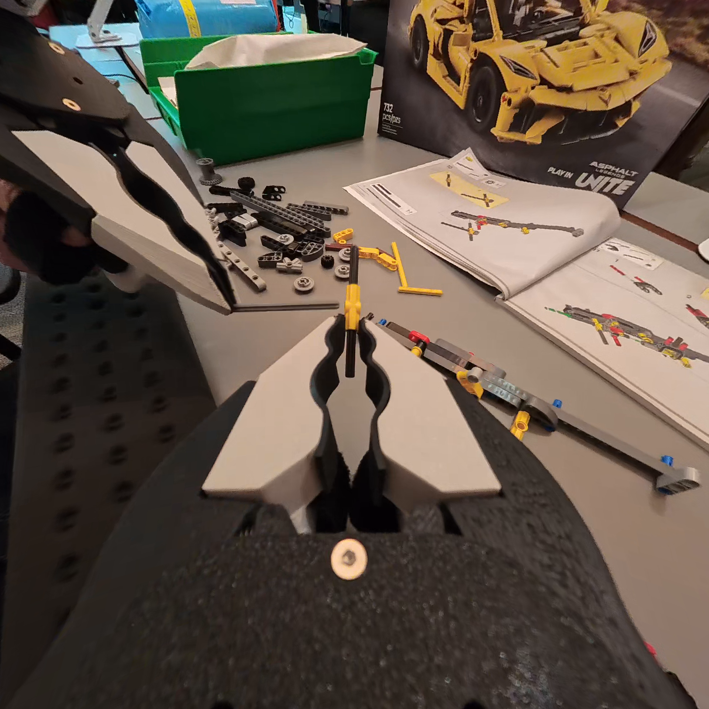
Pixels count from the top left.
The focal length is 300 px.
Question: Looking at this photo, is the thin grey axle at (286, 306) or the yellow connector sleeve at (352, 307) farther from where the picture was taken?
[A] the yellow connector sleeve
[B] the thin grey axle
Answer: B

Question: What's the range from the camera to the surface at (274, 200)?
[A] 216 millimetres
[B] 634 millimetres
[C] 370 millimetres
Answer: C

Question: Compare the depth of the surface at (424, 473) and the surface at (691, 434); which is closer to the camera?
[A] the surface at (691, 434)
[B] the surface at (424, 473)
Answer: B

Question: Let me know whether the surface at (573, 93) is farther from the camera than 800 millimetres.
[A] Yes
[B] No
Answer: B

Question: What depth does the camera see the surface at (632, 126) at?
[A] 523 millimetres
[B] 1337 millimetres
[C] 836 millimetres
[D] 327 millimetres
Answer: D

Question: Check if the surface at (56, 249) is closer to camera than the surface at (510, 161).
[A] Yes
[B] No
Answer: A

Question: Next, the distance between the yellow connector sleeve at (352, 307) and the thin grey axle at (286, 306).
[A] 105 millimetres
[B] 232 millimetres
[C] 48 millimetres
[D] 510 millimetres
Answer: A

